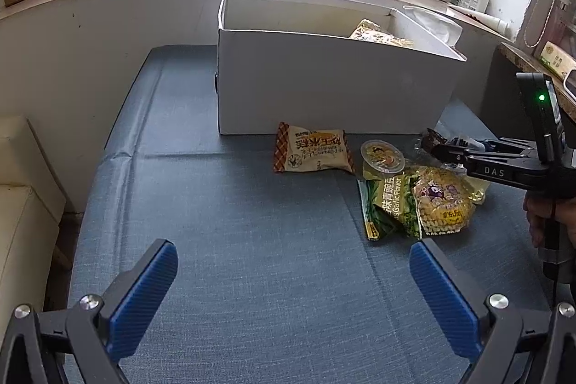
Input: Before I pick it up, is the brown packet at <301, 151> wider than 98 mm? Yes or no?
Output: No.
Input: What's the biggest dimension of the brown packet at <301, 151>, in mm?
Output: 76 mm.
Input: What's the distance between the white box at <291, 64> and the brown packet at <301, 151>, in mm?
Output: 86 mm.
